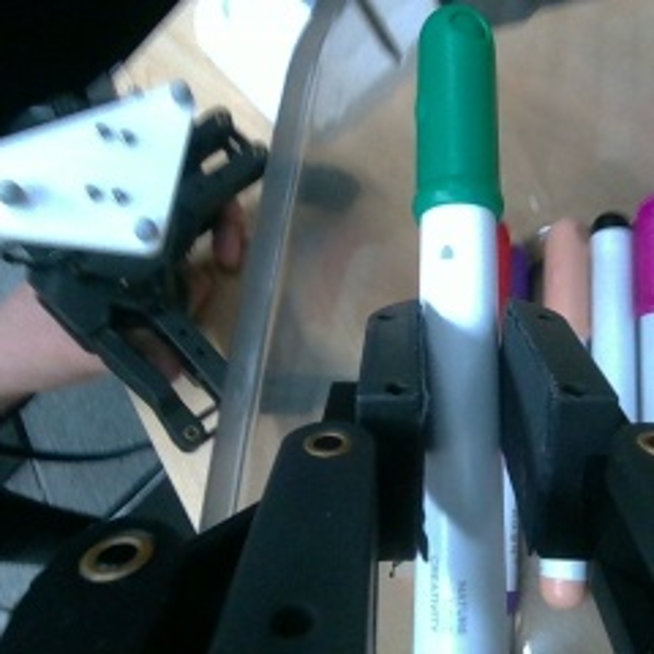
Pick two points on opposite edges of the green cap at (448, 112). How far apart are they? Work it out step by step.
True size ≈ 1.5 cm
Endpoints: (414, 113), (496, 111)
Apparent size = √((496 − 414)² + (113 − 111)²) = 82 px
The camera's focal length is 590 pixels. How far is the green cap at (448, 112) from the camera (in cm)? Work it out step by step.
Distance from the camera = focal length × true size ÷ apparent size = 590 × 1.5 ÷ 82 = 10.8 cm
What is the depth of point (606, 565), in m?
0.074
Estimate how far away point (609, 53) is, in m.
0.260
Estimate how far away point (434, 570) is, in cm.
8.8
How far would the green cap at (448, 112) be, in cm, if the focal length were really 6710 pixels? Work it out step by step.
Distance from the camera = focal length × true size ÷ apparent size = 6710 × 1.5 ÷ 82 = 122.7 cm
